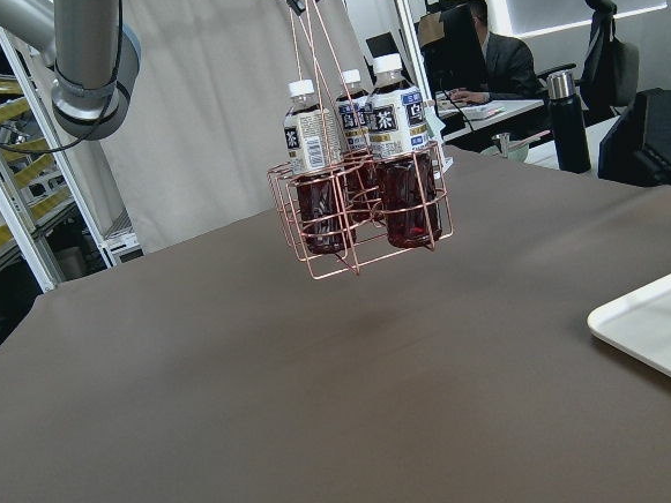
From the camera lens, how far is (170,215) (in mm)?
2026

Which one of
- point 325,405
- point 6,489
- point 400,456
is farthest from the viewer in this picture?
point 6,489

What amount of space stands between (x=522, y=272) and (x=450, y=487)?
0.365 m

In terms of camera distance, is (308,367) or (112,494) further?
(308,367)

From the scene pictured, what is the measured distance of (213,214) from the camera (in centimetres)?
205.7

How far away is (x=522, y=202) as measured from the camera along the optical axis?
0.955 meters

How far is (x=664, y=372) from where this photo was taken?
0.464 m

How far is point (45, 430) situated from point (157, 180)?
140.0cm

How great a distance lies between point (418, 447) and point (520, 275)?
0.322 metres

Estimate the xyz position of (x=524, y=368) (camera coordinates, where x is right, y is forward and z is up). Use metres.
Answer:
(0.188, 0.536, -0.116)

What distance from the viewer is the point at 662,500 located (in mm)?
364

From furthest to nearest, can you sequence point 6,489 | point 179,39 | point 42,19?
point 179,39
point 42,19
point 6,489

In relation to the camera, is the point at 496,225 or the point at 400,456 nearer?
the point at 400,456

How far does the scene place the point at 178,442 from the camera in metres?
0.602

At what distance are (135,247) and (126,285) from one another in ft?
2.789

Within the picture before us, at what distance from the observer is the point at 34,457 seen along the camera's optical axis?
0.667 meters

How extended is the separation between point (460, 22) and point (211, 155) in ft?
3.667

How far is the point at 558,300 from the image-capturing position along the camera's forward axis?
2.064 feet

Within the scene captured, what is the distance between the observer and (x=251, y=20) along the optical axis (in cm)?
193.2

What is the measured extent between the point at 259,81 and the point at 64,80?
130.1 cm

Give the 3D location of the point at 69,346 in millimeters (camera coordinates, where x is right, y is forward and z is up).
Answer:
(-501, 999, -180)

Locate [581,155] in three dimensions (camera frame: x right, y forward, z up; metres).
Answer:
(0.588, 1.287, 0.231)

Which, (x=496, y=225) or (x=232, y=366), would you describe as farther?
(x=496, y=225)
